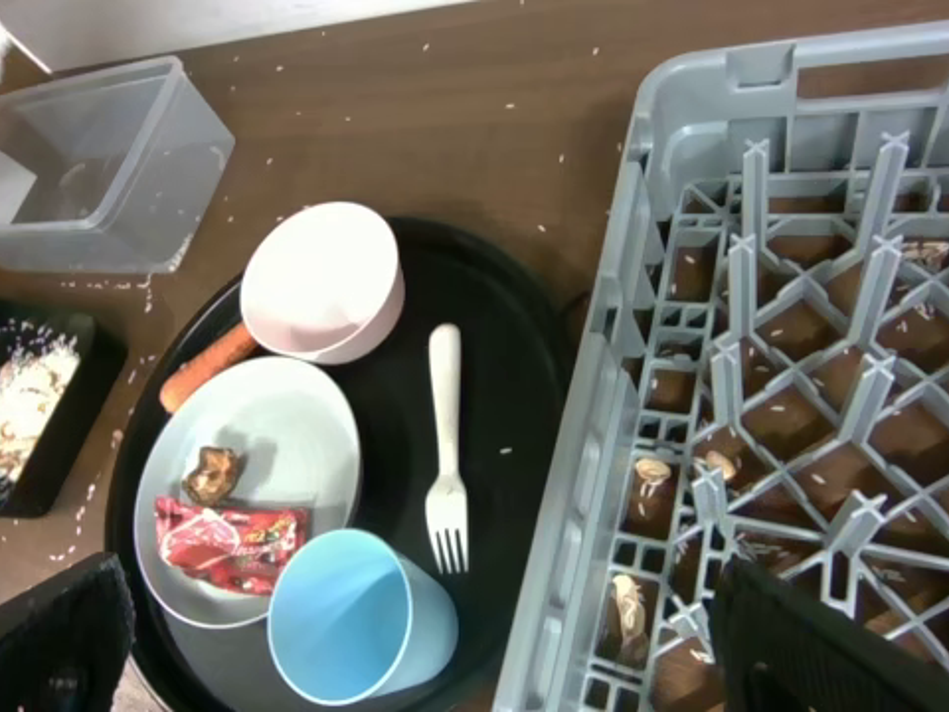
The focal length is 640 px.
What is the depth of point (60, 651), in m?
0.077
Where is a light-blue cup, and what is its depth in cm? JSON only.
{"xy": [362, 614], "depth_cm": 36.0}
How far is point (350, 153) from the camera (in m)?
0.578
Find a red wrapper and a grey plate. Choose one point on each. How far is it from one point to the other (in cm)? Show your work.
Red wrapper: at (230, 544), depth ≈ 43.2 cm
Grey plate: at (269, 412), depth ≈ 47.2 cm
Gap across the image ≈ 8.8 cm
Depth gap = 47.2 - 43.2 = 4.0 cm
Total distance = √(gap across the image² + depth gap²) = √(8.8² + 4.0²) = 9.7 cm
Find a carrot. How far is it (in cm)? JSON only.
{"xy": [234, 345], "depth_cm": 49.6}
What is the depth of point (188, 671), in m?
0.416
